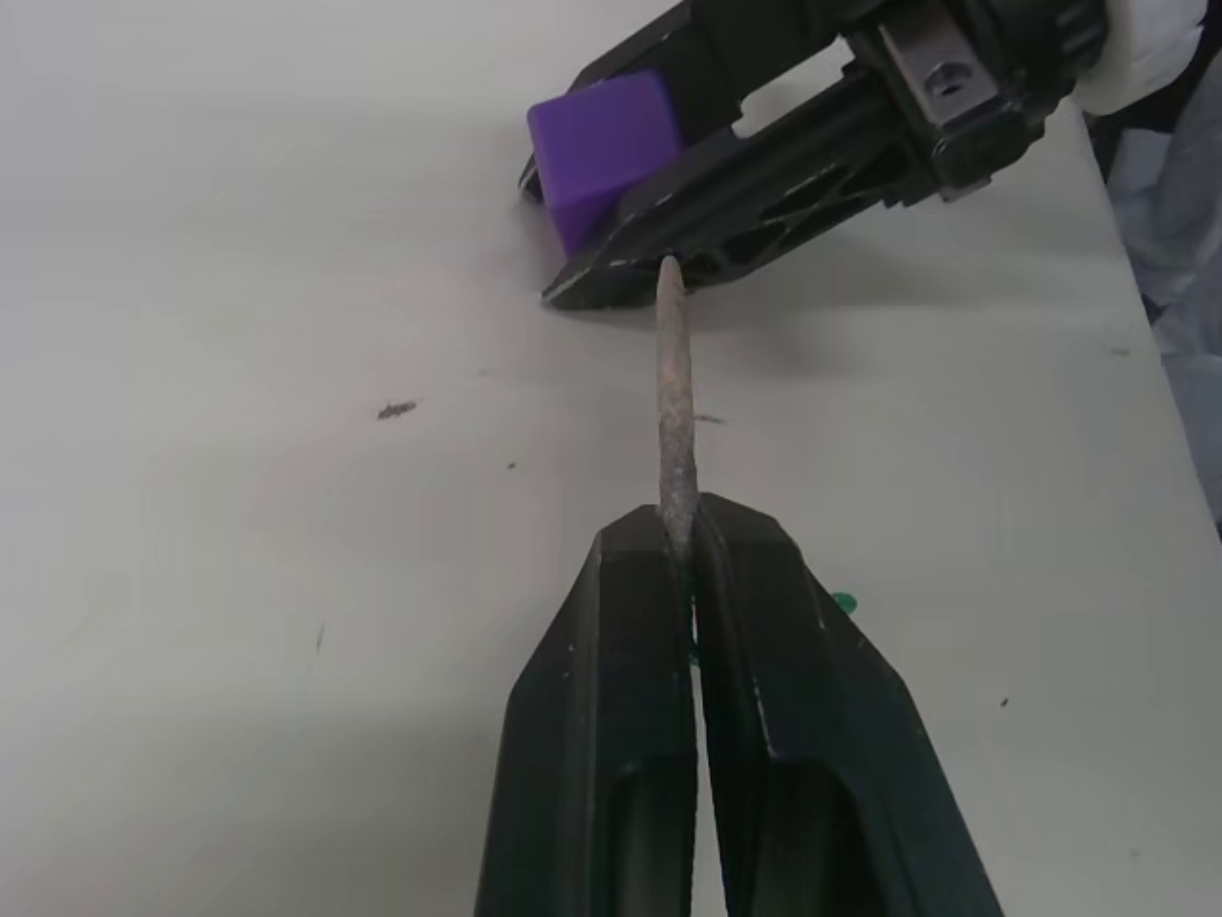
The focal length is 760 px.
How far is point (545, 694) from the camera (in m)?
0.066
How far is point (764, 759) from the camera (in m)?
0.058
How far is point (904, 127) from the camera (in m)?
0.135
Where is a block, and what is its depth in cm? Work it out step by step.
Position in the image: (608, 136)
Endpoints: (541, 185), (678, 132)
Apparent size = √((678 - 541)² + (185 - 132)²) = 147 px
Real size ≈ 3.1 cm
Depth = focal length × real size / apparent size = 760 × 3.1 / 147 = 16.0 cm
